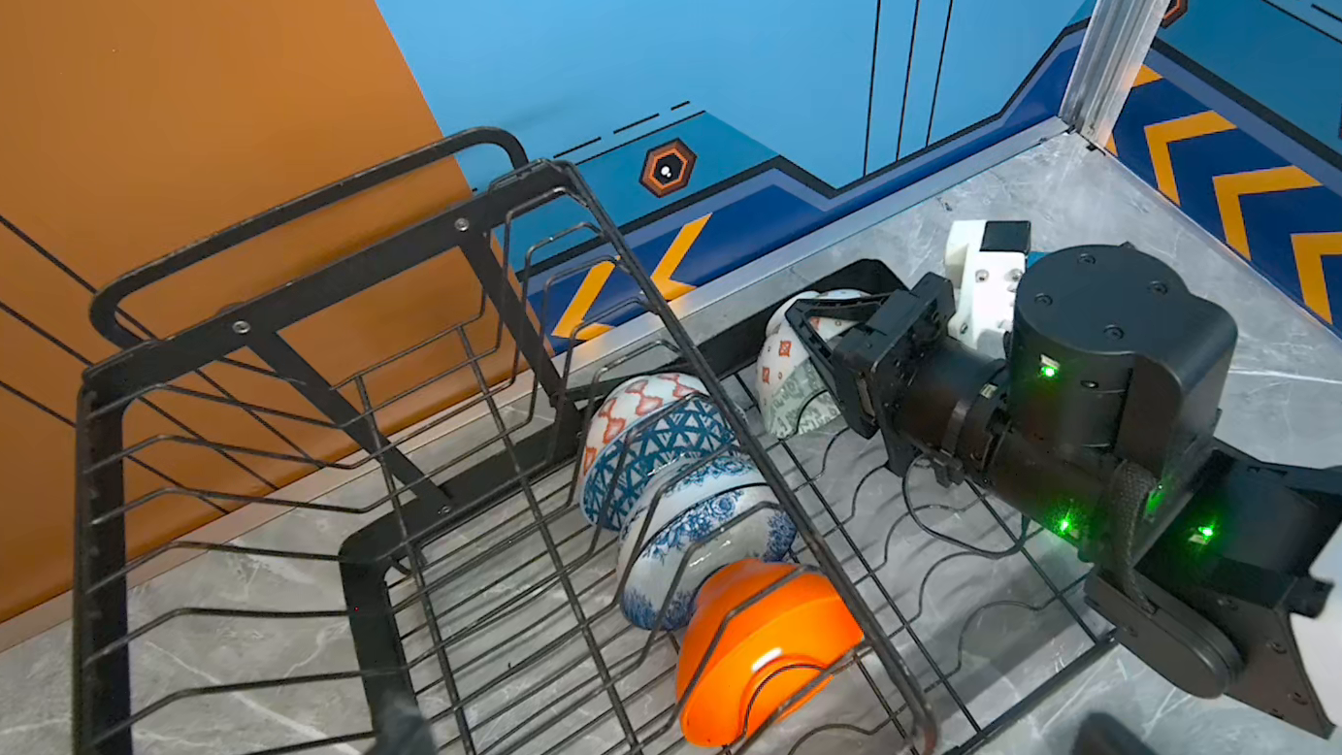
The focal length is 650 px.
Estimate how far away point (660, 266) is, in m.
0.568
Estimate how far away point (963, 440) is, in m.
0.310
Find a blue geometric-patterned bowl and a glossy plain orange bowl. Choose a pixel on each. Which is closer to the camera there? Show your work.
Blue geometric-patterned bowl: pixel (660, 422), depth ≈ 37.5 cm
Glossy plain orange bowl: pixel (790, 632), depth ≈ 33.3 cm
Compare the depths: 33.3 < 37.5
Closer: glossy plain orange bowl
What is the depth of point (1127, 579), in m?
0.255
